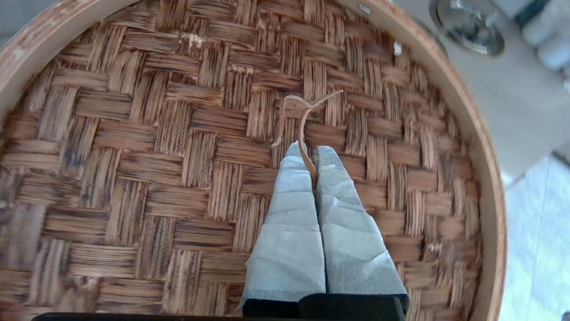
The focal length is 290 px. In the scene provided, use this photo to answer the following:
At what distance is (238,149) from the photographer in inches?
6.28

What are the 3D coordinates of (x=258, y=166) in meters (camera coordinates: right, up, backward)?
(-0.015, -0.001, -0.157)

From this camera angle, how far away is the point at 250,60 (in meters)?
0.175

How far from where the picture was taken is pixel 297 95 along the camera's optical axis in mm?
166

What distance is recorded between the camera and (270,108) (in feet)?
0.532

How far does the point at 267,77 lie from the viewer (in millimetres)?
166

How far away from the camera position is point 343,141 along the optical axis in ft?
0.552

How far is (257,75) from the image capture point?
6.62 inches

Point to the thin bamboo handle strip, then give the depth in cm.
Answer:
(303,115), 16.4 cm

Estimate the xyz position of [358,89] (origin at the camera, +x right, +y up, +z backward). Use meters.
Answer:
(0.045, 0.047, -0.179)

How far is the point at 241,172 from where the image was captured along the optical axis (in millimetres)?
158

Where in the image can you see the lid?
(178, 156)

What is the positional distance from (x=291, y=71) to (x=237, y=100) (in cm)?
3.6
